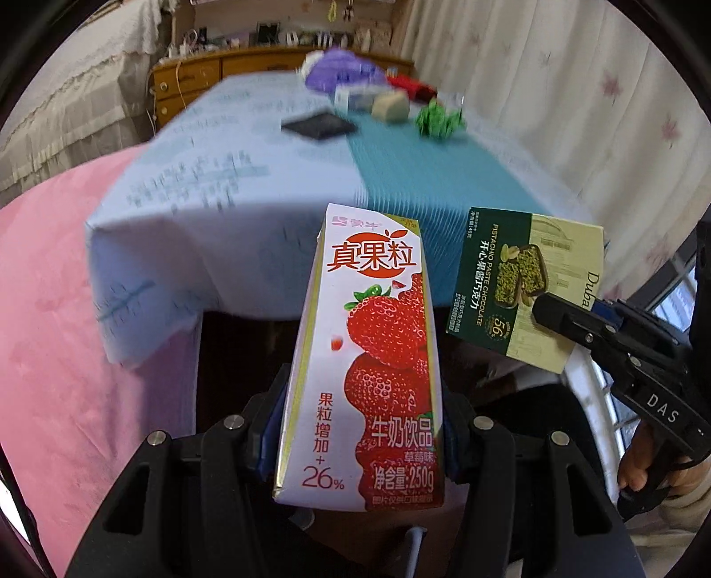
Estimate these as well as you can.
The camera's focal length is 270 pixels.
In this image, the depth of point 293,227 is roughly 191 millimetres.
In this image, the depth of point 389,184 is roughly 204 millimetres.
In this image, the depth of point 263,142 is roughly 224 millimetres.
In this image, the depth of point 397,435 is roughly 71 millimetres.
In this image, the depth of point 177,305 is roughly 234 millimetres.
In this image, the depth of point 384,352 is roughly 86 millimetres.
